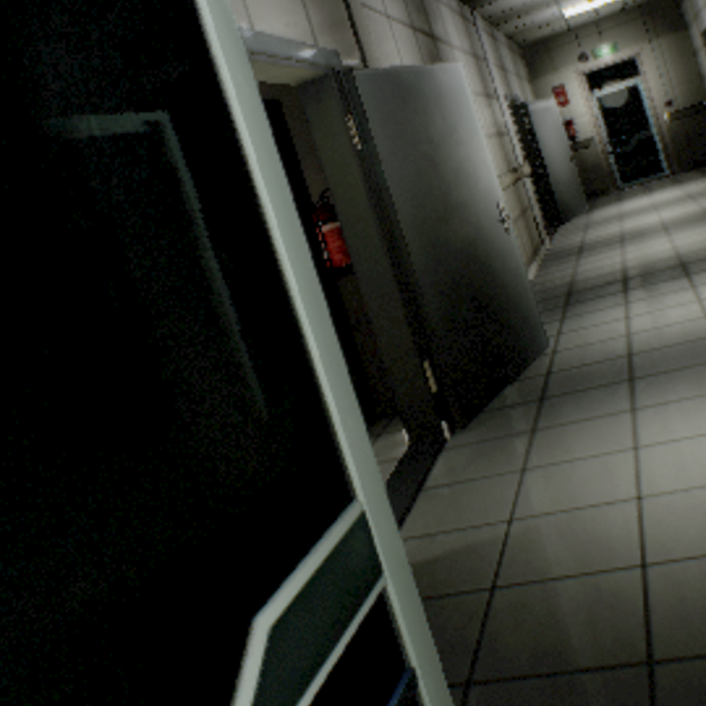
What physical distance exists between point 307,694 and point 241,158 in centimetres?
69

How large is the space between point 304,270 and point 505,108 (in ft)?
34.6

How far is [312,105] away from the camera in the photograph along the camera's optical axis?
4316mm

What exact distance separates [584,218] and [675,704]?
1196 cm

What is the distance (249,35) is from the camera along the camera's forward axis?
3308 mm

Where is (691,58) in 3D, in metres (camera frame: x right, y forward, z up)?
(6.36, 15.00, 5.60)

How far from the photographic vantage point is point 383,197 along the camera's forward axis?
14.5 feet

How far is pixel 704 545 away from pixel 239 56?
2.29m

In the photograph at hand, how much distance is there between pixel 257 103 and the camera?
1195 millimetres

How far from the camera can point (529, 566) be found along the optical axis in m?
3.01

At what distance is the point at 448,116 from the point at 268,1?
1.74 meters

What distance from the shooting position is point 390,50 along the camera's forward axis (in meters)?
5.66

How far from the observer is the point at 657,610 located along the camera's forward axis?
2517 millimetres

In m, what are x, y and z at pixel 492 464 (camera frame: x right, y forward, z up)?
(0.66, 4.06, -0.49)

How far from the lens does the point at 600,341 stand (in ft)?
18.3

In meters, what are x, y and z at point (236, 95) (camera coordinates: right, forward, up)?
(-0.17, 1.15, 0.37)

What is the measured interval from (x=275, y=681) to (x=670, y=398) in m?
3.54

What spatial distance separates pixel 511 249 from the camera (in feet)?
18.1
